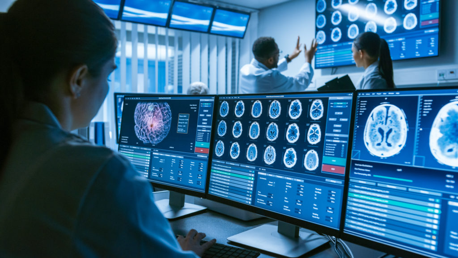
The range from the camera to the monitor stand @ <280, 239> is 1.44 meters.
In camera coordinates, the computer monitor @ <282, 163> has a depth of 1.42 meters.
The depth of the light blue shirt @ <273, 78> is 3.51 meters.
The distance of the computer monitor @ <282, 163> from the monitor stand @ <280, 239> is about 0.24 meters.
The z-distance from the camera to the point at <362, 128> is 1.25 meters.
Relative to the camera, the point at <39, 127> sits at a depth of 1.00 meters.
